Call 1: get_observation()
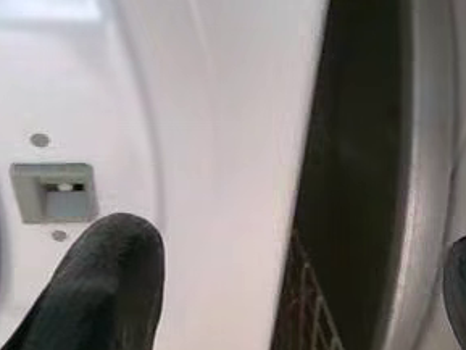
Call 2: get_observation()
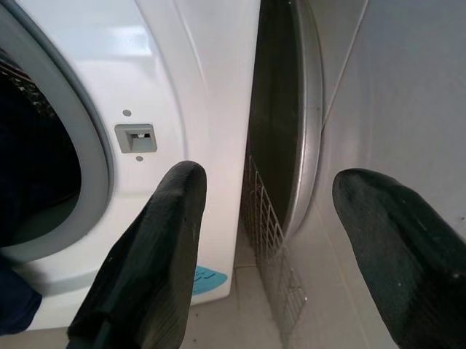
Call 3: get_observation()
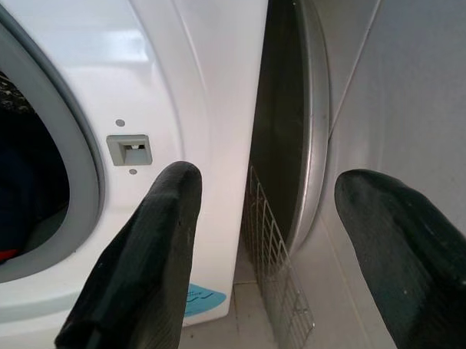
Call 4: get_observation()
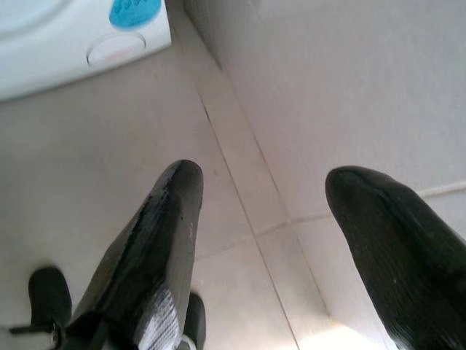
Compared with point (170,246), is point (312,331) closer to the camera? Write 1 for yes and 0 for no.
0
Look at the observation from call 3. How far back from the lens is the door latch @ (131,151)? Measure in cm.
approx. 22.0 cm
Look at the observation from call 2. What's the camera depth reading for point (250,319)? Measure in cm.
approx. 56.9 cm
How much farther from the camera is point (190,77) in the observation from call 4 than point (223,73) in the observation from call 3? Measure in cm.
53.6 cm
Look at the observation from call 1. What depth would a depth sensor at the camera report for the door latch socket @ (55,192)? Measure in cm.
approx. 22.9 cm
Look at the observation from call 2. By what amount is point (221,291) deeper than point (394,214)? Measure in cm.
approx. 49.8 cm
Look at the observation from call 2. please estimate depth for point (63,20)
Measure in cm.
approx. 16.5 cm
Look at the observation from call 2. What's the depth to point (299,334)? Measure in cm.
approx. 49.2 cm
